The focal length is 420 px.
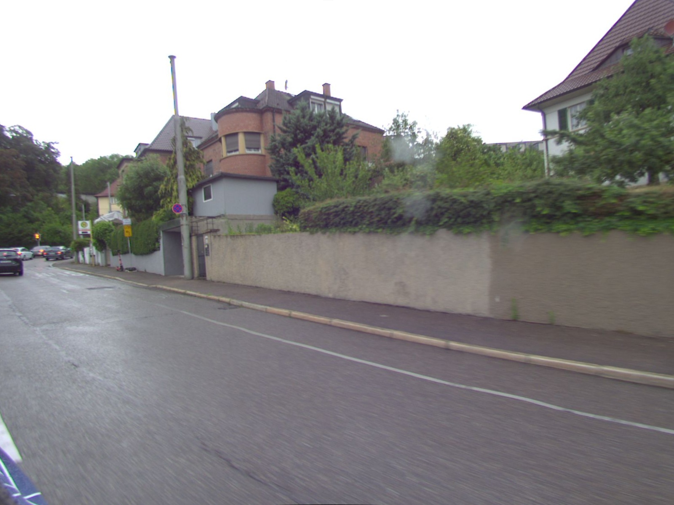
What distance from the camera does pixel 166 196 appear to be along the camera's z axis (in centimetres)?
2370

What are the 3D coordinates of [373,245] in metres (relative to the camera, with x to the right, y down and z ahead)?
(0.89, -0.18, 10.49)

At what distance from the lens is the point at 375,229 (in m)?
10.5

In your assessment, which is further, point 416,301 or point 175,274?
point 175,274

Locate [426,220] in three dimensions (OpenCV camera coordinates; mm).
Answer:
(2011, -692, 9481)

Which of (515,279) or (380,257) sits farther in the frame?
(380,257)

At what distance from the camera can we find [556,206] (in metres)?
7.98

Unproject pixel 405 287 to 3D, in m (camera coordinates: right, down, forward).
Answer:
(1.59, 0.79, 9.84)

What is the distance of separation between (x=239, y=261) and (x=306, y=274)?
391 cm

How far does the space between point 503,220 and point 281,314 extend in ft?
17.6

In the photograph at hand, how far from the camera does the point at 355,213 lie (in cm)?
1088

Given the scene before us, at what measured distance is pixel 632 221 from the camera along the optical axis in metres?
7.43

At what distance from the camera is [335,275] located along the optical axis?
11.4m

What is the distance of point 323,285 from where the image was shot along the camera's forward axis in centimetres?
1173

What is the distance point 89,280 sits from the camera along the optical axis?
74.7 feet

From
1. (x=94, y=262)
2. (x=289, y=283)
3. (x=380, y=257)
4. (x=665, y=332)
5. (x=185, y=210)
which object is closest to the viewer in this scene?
(x=665, y=332)

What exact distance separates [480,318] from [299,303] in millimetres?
4757

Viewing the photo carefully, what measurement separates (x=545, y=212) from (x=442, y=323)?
2883 millimetres

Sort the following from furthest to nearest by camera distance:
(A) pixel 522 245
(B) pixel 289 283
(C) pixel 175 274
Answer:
1. (C) pixel 175 274
2. (B) pixel 289 283
3. (A) pixel 522 245

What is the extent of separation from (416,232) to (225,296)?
678 cm

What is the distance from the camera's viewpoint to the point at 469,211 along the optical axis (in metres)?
8.89

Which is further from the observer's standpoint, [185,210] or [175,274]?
[175,274]

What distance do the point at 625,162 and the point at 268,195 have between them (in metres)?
15.5
